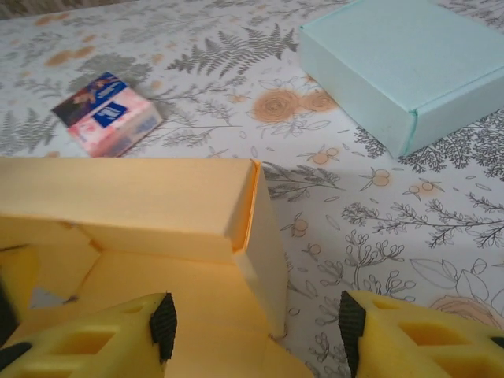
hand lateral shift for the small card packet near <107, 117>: Left: 13.7 centimetres
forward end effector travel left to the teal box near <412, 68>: 16.1 centimetres
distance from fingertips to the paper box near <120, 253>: 16.6 centimetres
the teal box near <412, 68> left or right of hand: Right
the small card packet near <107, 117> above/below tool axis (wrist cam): Up: 1.1 centimetres
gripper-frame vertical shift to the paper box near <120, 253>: Down: 6.7 centimetres
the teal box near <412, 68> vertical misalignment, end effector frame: Up: 5.7 centimetres
